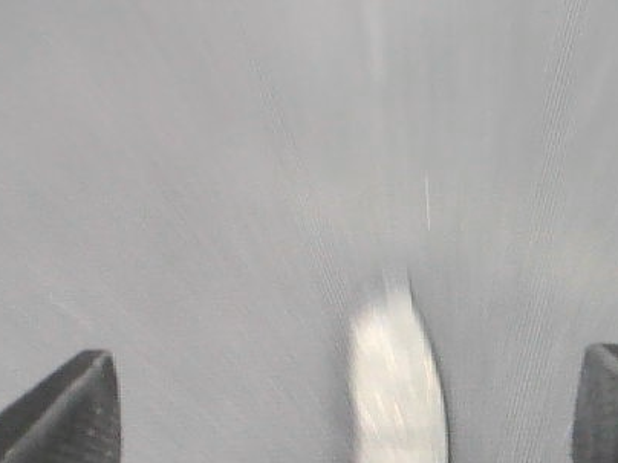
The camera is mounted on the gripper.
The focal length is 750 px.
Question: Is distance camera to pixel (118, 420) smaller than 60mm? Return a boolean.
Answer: False

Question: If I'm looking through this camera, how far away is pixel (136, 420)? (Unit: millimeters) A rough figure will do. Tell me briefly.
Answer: That's 342mm.

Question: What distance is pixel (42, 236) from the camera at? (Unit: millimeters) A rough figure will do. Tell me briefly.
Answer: Depth: 370mm.

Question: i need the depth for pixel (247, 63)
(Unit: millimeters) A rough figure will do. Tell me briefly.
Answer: Around 375mm.

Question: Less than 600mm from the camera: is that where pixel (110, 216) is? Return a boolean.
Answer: True

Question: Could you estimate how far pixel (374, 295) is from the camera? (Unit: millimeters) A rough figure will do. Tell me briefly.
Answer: 336mm, roughly.

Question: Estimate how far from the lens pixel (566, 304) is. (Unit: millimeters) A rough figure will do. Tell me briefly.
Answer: The camera is 321mm from pixel (566, 304).

